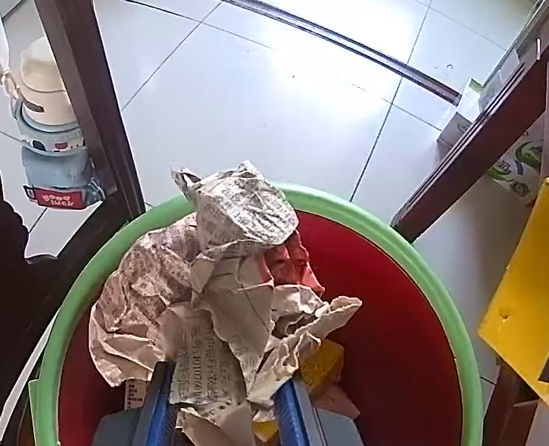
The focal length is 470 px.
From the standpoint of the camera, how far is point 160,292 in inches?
4.24

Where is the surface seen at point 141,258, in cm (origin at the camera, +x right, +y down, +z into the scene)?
(-3.3, 0.9, 11.1)

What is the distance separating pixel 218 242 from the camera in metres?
0.103

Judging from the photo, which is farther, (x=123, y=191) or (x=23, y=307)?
(x=123, y=191)

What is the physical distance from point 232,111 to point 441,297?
952 mm

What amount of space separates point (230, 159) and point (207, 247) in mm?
979

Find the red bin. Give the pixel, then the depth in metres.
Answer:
(409, 330), 0.276 metres

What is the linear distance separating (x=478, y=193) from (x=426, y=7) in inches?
30.78

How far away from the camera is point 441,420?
248 millimetres

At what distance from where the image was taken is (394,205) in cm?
108.3

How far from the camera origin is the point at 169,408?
0.096m

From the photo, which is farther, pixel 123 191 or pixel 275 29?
pixel 275 29

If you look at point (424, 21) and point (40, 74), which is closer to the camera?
point (40, 74)

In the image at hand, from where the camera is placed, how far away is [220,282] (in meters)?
0.100

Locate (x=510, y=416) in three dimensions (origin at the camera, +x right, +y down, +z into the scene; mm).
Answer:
(146, 113, 239)

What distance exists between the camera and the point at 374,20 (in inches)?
55.16

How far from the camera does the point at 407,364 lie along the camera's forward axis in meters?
0.286

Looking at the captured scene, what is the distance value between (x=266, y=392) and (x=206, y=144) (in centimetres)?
101.4
